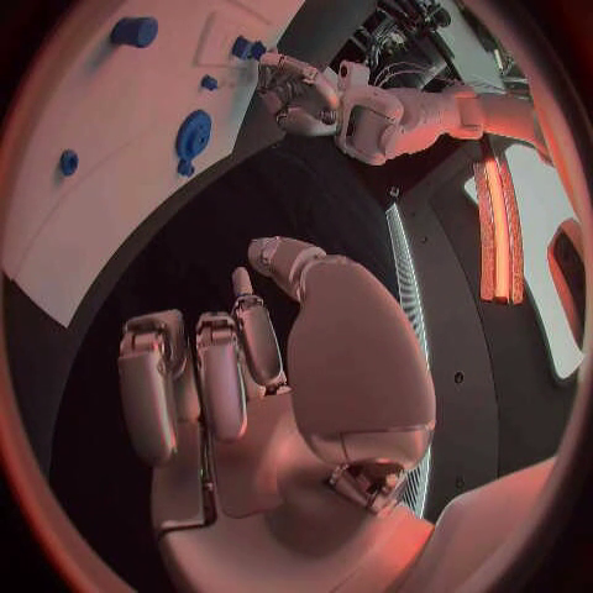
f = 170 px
- What's the additional depth of the spot at pixel 421,263 compared with the spot at pixel 240,130?
- Roughly 1.20 m.
- From where this photo was taken, how far away is the spot at pixel 403,185?
- Roughly 2.15 m.
- What's the camera depth reading for the spot at pixel 395,169?
- Roughly 2.07 m.
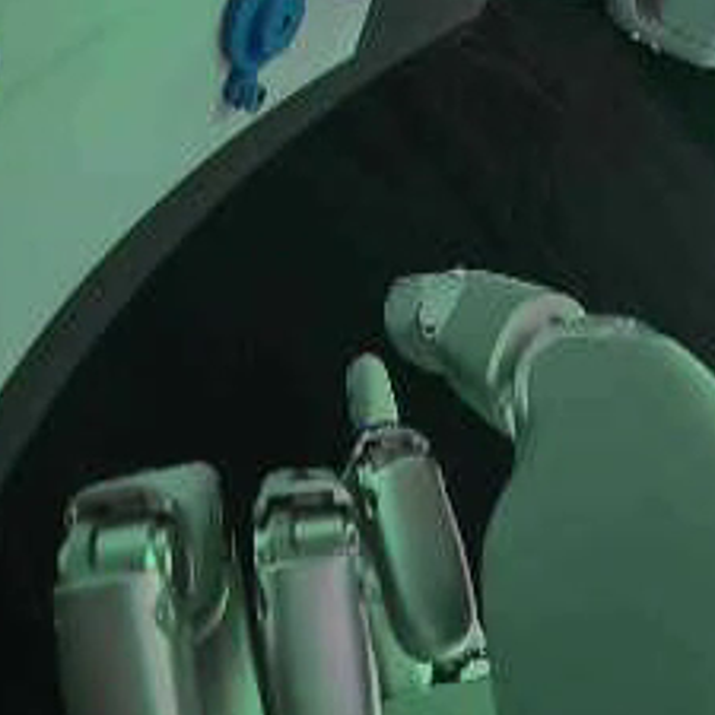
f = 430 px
- What's the additional depth of the spot at pixel 176,141 compared with the spot at pixel 160,103?
- Roughly 0.03 m.
- From where this photo was taken, how far away is the spot at pixel 319,103?
- Roughly 0.41 m.
- What's the camera depth reading for the spot at pixel 157,252?
- Roughly 0.31 m.
